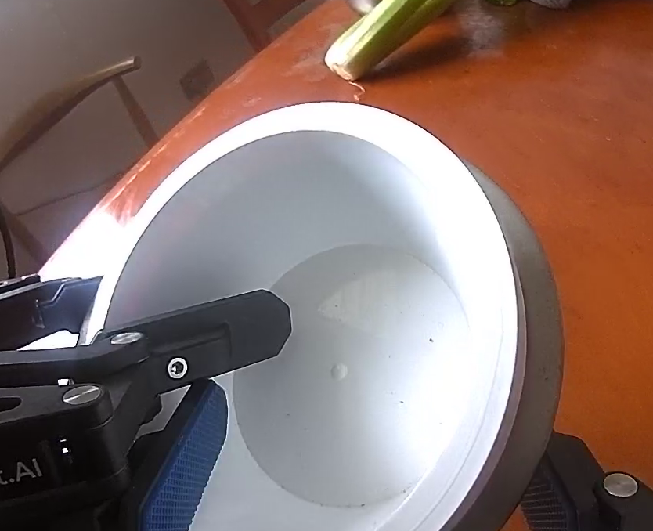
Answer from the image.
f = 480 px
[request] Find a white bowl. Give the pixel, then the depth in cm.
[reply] (356, 321), 13cm
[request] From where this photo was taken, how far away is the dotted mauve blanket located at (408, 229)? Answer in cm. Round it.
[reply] Not in the image
